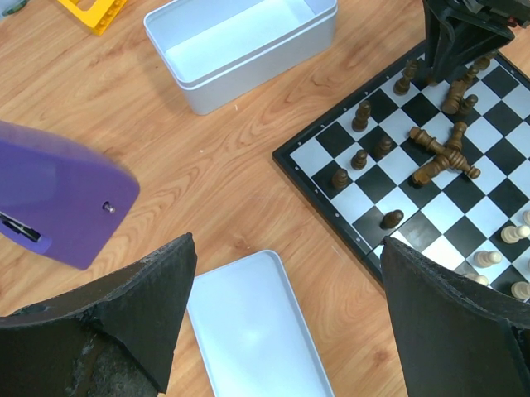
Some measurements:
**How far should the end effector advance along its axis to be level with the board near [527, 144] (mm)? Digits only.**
205

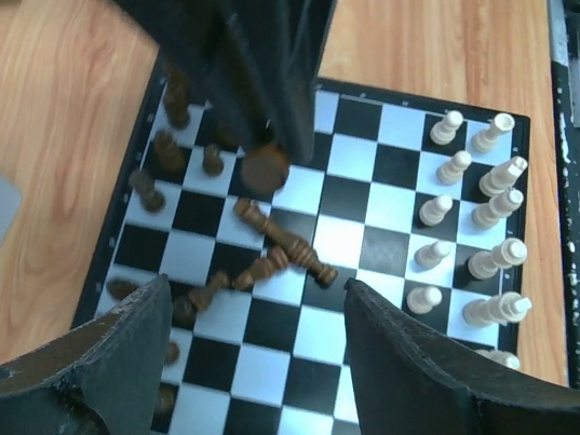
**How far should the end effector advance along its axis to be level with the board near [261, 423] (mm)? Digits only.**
9

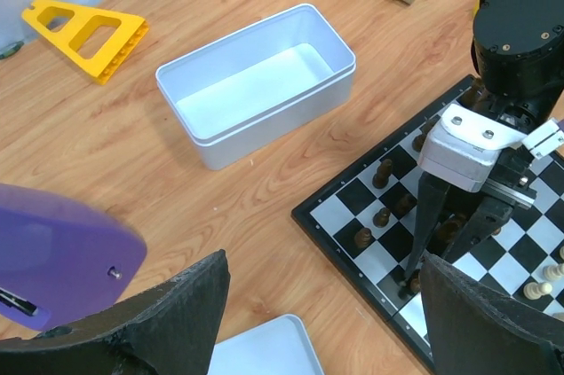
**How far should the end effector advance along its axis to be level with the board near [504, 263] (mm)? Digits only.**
125

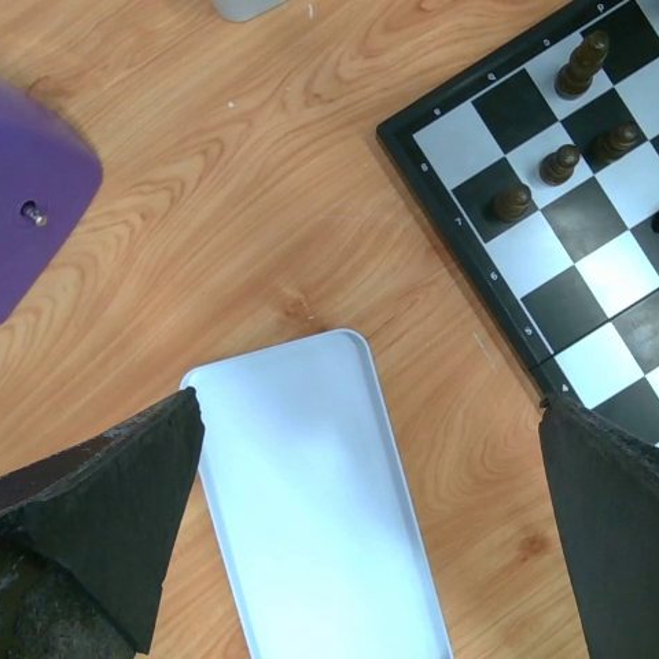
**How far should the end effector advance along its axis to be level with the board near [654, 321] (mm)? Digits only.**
107

